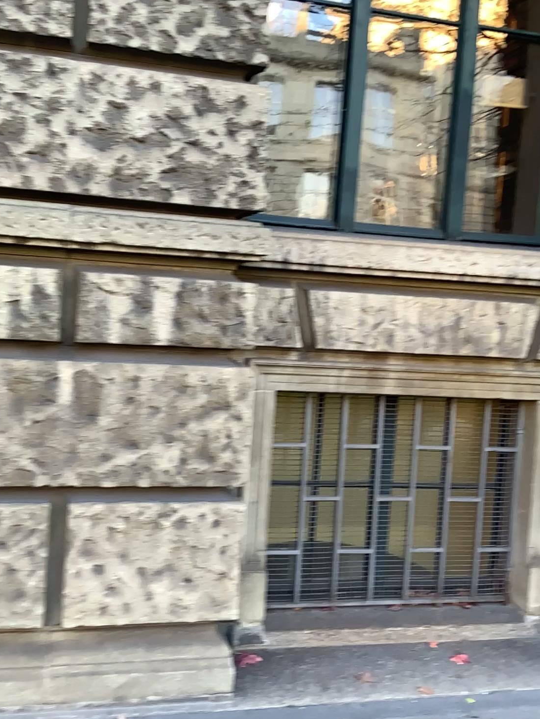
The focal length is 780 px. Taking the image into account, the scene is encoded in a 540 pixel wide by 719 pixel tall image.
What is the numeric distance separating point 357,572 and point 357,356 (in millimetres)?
1044

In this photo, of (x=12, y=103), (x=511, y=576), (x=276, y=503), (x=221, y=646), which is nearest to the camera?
(x=12, y=103)

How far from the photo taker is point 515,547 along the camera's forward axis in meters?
3.72

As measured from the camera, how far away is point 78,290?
8.77 ft

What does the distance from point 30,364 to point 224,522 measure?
910mm

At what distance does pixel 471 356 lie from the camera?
11.5ft

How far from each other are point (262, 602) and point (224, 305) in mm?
1403

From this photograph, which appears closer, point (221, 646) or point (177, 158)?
point (177, 158)

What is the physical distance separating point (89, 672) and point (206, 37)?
7.53 feet

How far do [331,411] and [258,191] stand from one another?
114cm

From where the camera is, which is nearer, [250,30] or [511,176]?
[250,30]

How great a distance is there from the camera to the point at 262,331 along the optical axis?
3007 millimetres

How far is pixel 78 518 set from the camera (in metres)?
2.75

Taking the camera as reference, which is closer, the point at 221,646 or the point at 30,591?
the point at 30,591

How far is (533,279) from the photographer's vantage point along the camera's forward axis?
346cm

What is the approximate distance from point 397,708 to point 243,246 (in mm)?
1811

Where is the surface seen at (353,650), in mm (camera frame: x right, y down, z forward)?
(353, 1231, 3366)

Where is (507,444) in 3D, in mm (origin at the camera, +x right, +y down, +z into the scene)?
(1113, 399, 3715)

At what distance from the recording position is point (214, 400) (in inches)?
112

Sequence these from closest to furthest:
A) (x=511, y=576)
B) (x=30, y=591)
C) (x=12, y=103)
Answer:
(x=12, y=103) → (x=30, y=591) → (x=511, y=576)

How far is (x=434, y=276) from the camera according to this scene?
10.9ft

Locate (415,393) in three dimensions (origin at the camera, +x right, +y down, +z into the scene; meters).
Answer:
(0.66, 0.15, 3.56)

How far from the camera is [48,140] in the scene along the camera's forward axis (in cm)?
259
